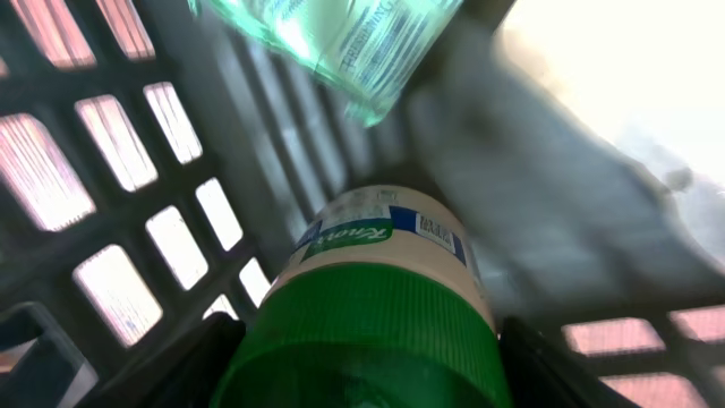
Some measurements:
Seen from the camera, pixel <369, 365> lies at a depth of 0.064 m.
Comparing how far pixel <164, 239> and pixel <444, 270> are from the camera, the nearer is pixel <444, 270>.
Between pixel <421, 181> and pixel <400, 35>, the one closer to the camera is pixel <400, 35>.
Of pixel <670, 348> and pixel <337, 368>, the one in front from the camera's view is pixel <337, 368>.
